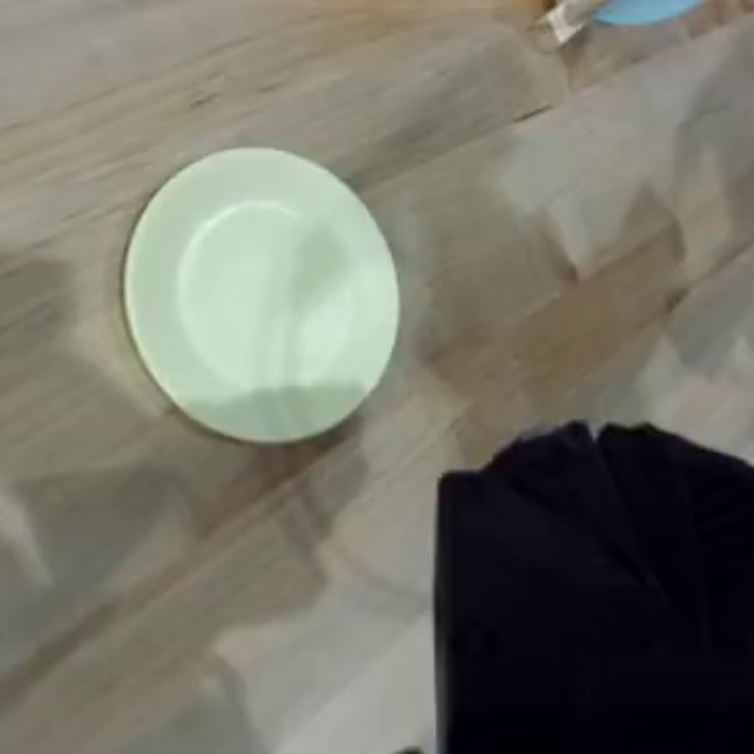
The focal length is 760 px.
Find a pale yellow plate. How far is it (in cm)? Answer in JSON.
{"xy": [260, 279], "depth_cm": 30.1}
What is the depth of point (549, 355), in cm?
39.8
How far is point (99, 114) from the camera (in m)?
0.272
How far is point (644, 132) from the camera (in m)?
0.444
